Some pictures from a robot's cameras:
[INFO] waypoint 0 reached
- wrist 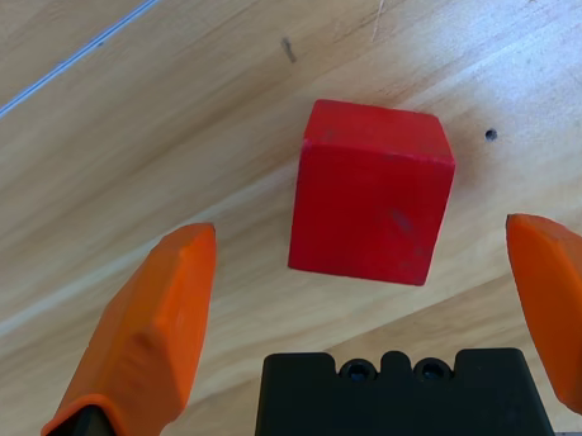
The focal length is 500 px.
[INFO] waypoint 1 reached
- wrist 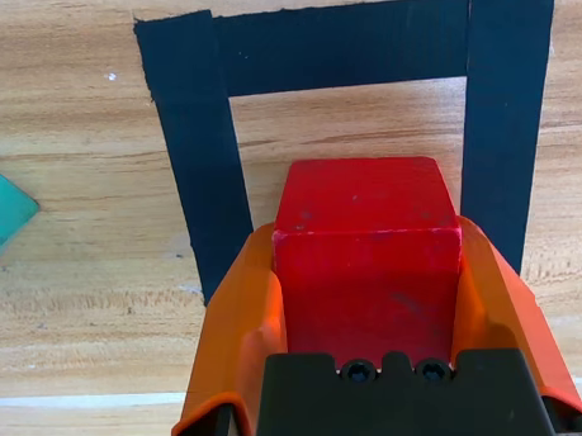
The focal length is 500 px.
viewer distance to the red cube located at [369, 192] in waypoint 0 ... 13 cm.
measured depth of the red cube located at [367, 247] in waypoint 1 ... 11 cm.
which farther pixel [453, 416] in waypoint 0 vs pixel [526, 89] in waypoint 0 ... Pixel [526, 89] in waypoint 0.
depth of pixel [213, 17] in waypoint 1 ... 12 cm.
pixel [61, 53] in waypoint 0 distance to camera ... 16 cm.
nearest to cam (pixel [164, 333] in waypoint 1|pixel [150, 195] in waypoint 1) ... Pixel [150, 195] in waypoint 1.
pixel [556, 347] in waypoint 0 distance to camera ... 11 cm.
